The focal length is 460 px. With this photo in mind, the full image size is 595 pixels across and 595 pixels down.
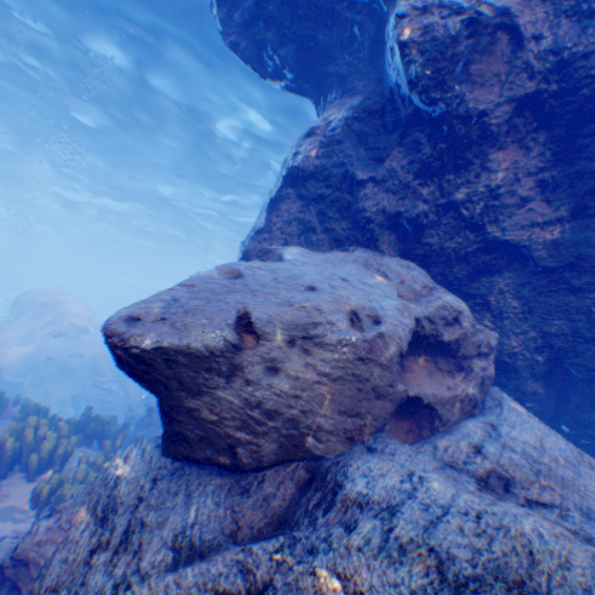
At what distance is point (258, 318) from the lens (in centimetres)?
368

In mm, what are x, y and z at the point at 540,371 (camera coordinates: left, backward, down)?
(-3334, -5828, 1023)

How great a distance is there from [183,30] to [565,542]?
1538 cm

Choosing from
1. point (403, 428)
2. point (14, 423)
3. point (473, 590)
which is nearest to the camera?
point (473, 590)

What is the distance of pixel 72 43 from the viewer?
16.2 m

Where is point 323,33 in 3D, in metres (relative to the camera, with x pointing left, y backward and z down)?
(-0.40, -6.33, -3.57)

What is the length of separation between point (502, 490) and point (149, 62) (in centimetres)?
1681

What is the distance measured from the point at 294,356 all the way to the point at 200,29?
42.6 ft

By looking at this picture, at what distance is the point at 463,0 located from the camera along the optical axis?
14.6ft

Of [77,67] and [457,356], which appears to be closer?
[457,356]

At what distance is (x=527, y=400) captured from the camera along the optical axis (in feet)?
20.3

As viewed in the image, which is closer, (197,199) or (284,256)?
(284,256)

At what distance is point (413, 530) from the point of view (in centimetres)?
244

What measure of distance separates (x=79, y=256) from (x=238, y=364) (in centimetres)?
6695

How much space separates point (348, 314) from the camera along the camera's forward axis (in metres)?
4.08

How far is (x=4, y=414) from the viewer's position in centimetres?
1097

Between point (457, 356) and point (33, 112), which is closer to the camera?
point (457, 356)

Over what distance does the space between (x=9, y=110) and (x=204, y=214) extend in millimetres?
11391

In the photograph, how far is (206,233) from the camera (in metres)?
36.2

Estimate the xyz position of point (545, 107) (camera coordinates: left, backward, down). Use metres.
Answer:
(-2.75, -4.78, -2.09)

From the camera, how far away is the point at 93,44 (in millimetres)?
15929

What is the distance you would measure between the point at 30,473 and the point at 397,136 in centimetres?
755

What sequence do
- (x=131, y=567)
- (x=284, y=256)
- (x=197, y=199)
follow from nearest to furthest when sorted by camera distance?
(x=131, y=567) < (x=284, y=256) < (x=197, y=199)
